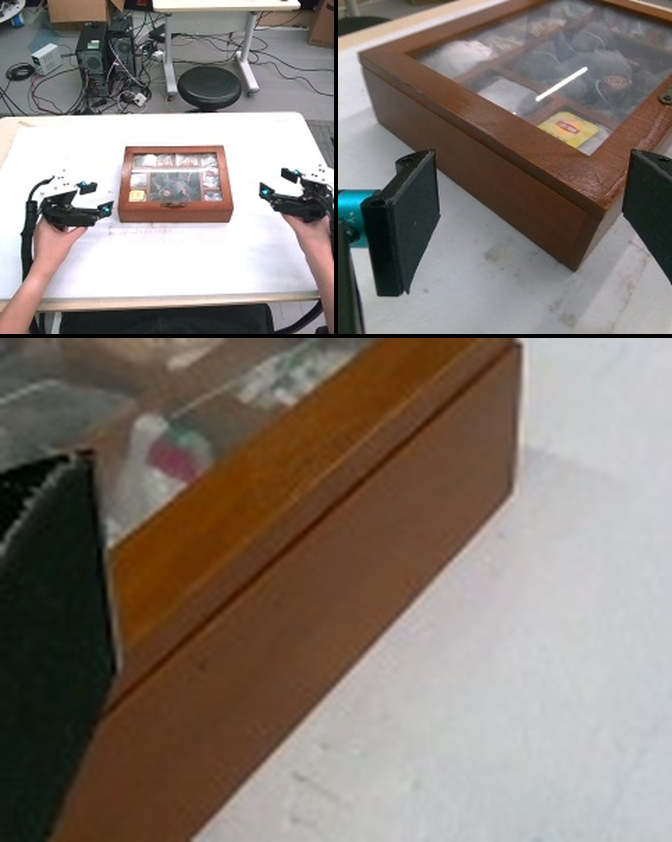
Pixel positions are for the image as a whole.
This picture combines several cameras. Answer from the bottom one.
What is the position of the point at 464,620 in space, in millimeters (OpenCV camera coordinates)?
(34, 8, 266)

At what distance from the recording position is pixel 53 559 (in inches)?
3.84

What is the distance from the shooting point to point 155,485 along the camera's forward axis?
233 mm

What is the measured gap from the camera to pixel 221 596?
0.20 metres

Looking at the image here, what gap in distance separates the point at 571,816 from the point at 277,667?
0.07m

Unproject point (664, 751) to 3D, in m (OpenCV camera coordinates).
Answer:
(0.076, 0.037, 0.231)

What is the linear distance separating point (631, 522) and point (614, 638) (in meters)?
0.05

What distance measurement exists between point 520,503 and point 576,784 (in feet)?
0.33

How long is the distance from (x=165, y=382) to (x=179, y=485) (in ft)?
0.15

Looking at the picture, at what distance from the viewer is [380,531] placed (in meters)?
0.24

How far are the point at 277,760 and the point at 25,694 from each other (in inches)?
5.84

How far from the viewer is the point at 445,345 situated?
9.90 inches

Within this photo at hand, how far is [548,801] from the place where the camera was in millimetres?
223

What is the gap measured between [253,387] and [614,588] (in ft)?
0.36

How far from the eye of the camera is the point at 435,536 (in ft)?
0.88

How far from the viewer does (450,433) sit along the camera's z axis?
255mm

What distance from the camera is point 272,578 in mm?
210

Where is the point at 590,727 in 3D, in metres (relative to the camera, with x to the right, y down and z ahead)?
(0.060, 0.032, 0.237)
